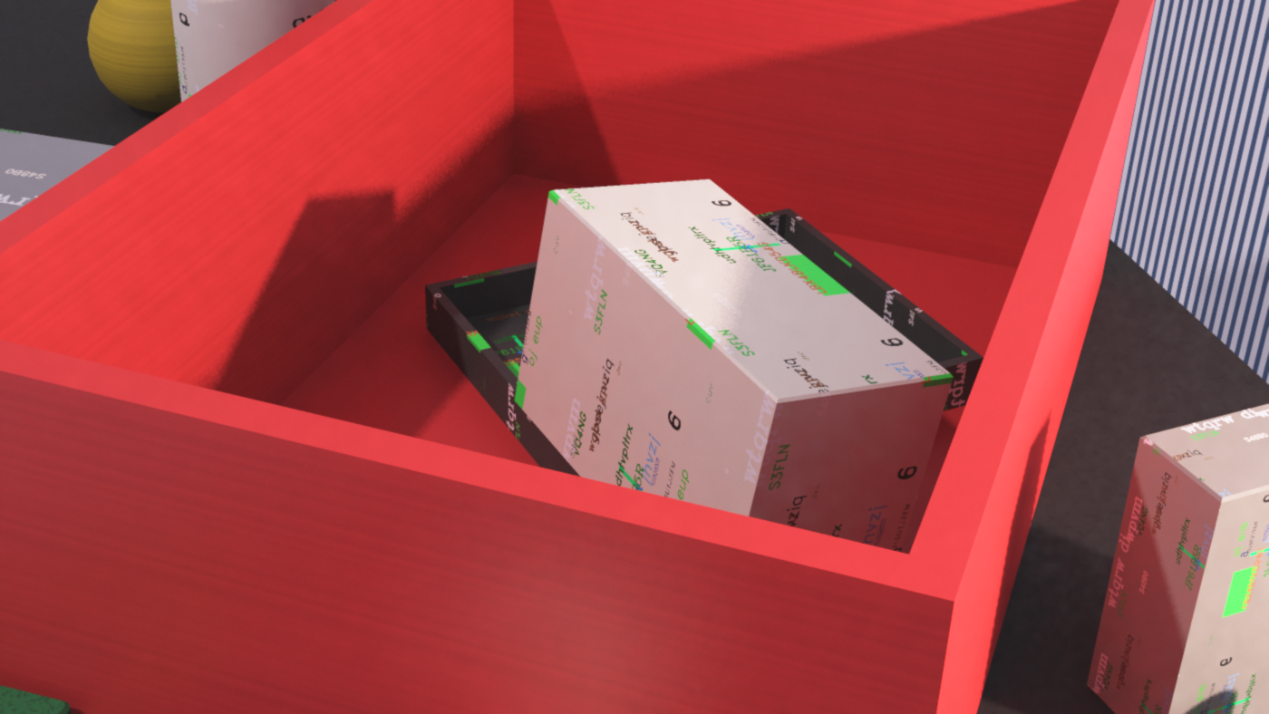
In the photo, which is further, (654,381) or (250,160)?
(250,160)

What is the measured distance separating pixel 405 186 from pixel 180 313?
151 mm

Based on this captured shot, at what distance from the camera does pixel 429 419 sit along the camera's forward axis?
598mm

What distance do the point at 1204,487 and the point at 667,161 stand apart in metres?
0.345

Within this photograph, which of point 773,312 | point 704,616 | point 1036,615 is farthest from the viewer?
point 1036,615

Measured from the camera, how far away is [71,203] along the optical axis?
46.8cm

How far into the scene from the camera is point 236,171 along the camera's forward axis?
543 millimetres

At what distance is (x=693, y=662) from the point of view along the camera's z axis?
0.367 m

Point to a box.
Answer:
(721, 365)

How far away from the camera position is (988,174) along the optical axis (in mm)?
691

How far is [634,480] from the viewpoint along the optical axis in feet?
1.675

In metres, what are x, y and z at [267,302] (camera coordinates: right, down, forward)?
(-0.119, -0.018, 0.579)

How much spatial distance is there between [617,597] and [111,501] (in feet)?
0.403

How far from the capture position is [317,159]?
592 millimetres

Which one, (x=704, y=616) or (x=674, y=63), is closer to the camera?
(x=704, y=616)

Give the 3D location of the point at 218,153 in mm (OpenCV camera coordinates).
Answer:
(-124, -61, 532)

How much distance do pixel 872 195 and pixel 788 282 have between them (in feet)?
0.706

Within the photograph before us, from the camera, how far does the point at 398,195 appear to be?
25.91 inches
